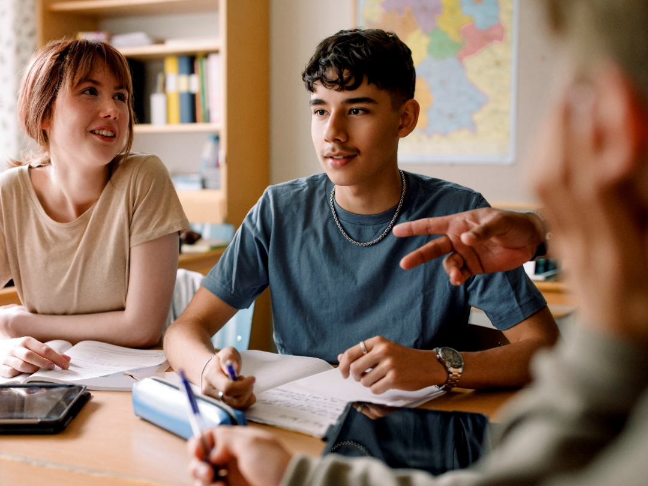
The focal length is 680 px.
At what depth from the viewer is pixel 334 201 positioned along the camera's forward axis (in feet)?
5.39

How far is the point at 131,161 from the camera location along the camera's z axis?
1810mm

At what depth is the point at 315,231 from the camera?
1606mm

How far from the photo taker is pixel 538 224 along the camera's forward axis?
126cm

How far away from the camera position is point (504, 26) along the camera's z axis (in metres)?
3.18

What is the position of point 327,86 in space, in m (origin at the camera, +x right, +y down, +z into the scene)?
(0.01, -0.36, 1.57)

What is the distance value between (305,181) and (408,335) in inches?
18.7

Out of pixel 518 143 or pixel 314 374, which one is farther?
pixel 518 143

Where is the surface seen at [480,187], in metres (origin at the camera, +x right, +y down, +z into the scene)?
(0.76, -0.27, 3.31)

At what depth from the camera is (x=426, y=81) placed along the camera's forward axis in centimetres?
331

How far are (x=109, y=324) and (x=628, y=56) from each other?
1.42m

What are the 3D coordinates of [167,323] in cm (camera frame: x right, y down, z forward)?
(-44, 23, 188)

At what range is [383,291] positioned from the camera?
1548 mm

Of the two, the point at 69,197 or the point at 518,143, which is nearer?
the point at 69,197

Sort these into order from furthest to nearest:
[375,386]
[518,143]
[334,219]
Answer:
1. [518,143]
2. [334,219]
3. [375,386]

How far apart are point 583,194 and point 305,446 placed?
645mm

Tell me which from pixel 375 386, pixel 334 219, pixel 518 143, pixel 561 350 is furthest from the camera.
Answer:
pixel 518 143

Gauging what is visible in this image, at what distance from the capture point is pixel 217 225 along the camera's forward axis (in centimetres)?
312

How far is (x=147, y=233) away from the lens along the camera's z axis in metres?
1.67

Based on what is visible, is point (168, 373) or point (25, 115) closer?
point (168, 373)

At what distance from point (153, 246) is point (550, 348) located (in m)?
0.95

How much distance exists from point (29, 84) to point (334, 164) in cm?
84

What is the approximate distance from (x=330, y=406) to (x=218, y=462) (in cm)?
37
